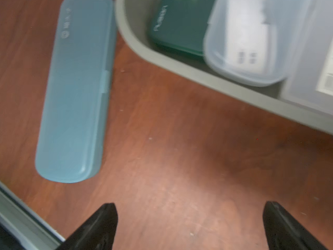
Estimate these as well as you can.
1. Tell me how far the end effector's fingertips are from the pencil case at (75, 86). In millimetres, please. Answer in a sentence.
From the end effector fingertips to the pencil case at (75, 86) it is 198 mm.
2. How far does the storage box at (132, 27) sit to either side of the jaws, in millimetres? Answer in a sentence.
With respect to the gripper tips, the lateral displacement of the storage box at (132, 27) is 57 mm to the left.
3. I need the approach-axis distance from the fingertips to the storage box at (132, 27). In millimetres, please. Answer in a sentence.
Along the tool axis, the storage box at (132, 27) sits beyond the tool tip by 117 mm.
